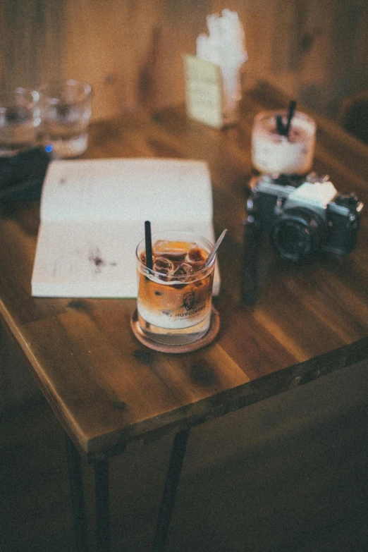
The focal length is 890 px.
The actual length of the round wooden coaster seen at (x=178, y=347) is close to 8.3 cm.
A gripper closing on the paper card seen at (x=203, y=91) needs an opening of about 5.4 cm.
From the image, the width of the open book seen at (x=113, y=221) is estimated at 17.1 cm.
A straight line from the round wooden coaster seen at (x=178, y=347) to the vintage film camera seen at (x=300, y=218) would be 20.8 cm long.
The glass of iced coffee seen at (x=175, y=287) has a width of 7.1 cm.
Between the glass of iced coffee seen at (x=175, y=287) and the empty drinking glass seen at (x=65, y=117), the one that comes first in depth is the glass of iced coffee.
